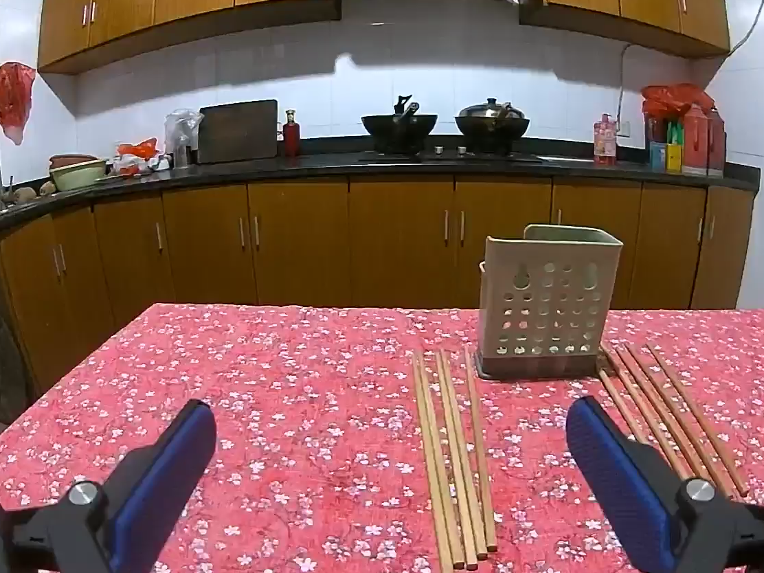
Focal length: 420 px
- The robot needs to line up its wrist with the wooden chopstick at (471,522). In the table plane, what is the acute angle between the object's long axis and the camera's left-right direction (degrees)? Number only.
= 88
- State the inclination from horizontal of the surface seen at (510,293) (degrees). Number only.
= 88
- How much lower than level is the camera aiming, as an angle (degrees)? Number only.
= 20
